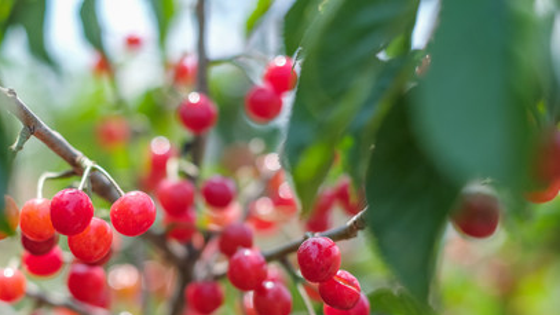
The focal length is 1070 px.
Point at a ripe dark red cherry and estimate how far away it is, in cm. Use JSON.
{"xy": [476, 212], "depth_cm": 28.2}
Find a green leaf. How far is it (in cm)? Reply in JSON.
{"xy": [406, 202], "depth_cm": 23.3}
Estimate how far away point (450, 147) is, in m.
0.189
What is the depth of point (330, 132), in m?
0.248
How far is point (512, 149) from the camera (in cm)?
19.0
